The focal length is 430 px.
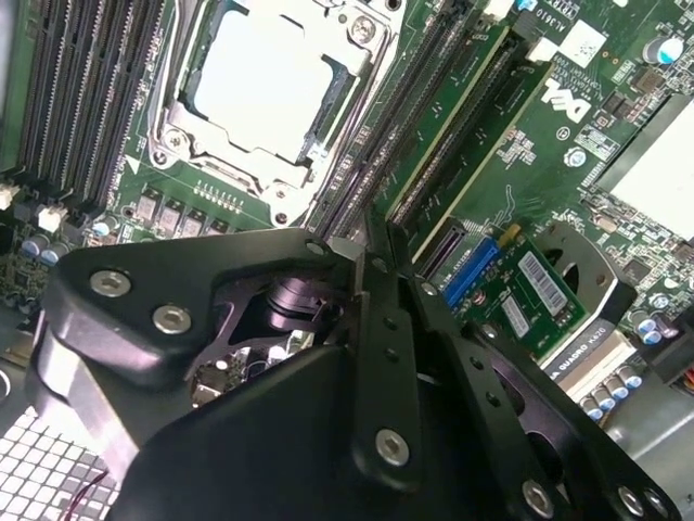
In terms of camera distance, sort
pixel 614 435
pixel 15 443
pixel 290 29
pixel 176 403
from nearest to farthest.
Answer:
1. pixel 176 403
2. pixel 290 29
3. pixel 15 443
4. pixel 614 435

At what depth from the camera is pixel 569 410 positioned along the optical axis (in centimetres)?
10.1

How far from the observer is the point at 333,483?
0.06 m

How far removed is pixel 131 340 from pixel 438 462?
55 mm

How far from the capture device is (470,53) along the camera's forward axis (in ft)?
0.49

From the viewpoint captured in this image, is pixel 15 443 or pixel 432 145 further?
pixel 15 443

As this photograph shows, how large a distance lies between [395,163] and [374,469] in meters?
0.13

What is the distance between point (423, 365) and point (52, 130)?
0.565 ft

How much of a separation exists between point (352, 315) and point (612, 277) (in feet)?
0.27

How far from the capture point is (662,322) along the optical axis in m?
0.20

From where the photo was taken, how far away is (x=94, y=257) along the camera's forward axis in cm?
7.7

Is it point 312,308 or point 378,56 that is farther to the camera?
point 378,56

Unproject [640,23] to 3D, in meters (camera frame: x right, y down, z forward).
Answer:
(0.104, -0.082, 0.149)

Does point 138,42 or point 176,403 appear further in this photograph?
point 138,42

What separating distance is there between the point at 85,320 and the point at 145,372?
1.2 centimetres

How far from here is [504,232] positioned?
7.49 inches

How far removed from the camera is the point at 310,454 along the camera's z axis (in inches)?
2.59

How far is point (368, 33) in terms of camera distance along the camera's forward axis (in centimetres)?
15.1

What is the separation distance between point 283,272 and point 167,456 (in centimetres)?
5.6

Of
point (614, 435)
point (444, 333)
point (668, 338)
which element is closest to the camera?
point (444, 333)

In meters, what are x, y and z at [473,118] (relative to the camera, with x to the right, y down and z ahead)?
(0.048, -0.052, 0.162)

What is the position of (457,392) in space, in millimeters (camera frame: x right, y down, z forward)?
(23, 28, 89)

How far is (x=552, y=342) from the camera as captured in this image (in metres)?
0.13
